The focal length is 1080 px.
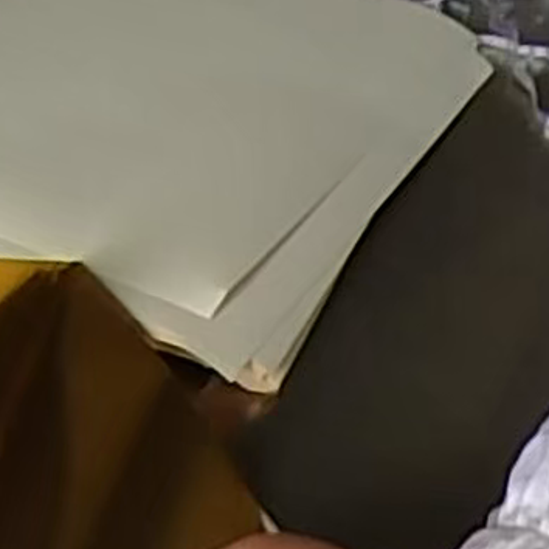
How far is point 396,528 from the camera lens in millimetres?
285

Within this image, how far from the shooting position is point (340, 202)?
38.1cm

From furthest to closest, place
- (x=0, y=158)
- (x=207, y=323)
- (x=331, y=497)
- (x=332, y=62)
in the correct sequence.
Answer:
(x=332, y=62)
(x=0, y=158)
(x=207, y=323)
(x=331, y=497)

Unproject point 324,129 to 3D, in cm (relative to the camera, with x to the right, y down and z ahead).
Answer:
(1.9, -5.5, 41.2)

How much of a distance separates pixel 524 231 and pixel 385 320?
0.265ft

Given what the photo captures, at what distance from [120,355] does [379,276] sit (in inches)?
4.19

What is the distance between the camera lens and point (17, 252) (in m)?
0.345

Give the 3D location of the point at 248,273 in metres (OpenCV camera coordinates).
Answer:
(-0.008, 0.000, 0.338)

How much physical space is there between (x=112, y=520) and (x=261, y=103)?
178 mm

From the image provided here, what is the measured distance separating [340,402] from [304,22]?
193mm

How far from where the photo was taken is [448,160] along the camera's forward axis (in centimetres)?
42.6

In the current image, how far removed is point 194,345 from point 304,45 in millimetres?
170

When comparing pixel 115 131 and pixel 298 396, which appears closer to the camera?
pixel 298 396

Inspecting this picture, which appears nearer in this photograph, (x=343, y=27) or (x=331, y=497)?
(x=331, y=497)

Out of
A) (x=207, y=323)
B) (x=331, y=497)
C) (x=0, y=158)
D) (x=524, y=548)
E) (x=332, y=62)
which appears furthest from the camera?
(x=332, y=62)

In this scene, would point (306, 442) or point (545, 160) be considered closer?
point (306, 442)

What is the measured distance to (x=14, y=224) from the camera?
0.349 m

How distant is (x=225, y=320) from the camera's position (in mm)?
326

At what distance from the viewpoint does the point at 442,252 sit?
1.294 ft

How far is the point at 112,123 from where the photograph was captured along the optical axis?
0.387 meters

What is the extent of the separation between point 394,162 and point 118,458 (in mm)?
172

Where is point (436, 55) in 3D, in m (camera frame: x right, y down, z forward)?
(0.071, -0.097, 0.482)

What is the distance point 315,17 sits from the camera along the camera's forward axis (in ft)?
1.518
